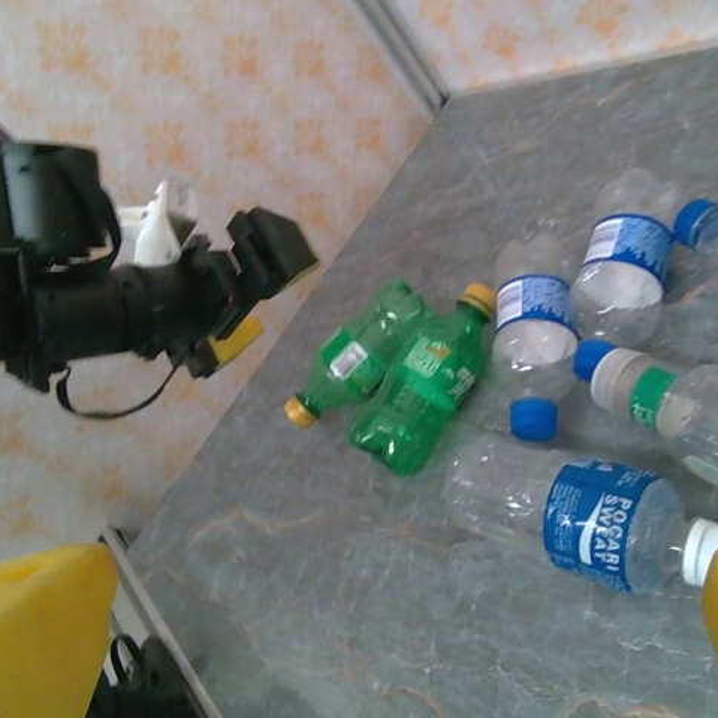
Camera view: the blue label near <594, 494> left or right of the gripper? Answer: right
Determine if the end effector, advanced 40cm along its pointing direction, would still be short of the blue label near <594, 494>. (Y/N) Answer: N.
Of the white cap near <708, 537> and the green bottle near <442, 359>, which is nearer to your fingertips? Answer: white cap
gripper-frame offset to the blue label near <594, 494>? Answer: Right 9.2cm, down 11.9cm and forward 16.4cm.
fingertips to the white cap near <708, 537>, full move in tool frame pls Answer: Right 13.7cm, down 12.0cm and forward 13.5cm.
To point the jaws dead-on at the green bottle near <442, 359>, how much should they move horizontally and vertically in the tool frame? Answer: Right 2.3cm and down 12.1cm.
